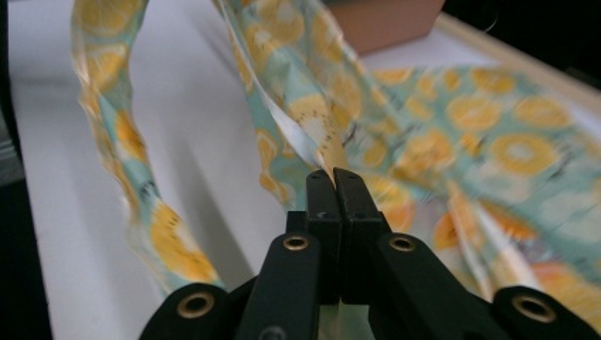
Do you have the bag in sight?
yes

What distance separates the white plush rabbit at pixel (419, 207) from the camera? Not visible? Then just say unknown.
unknown

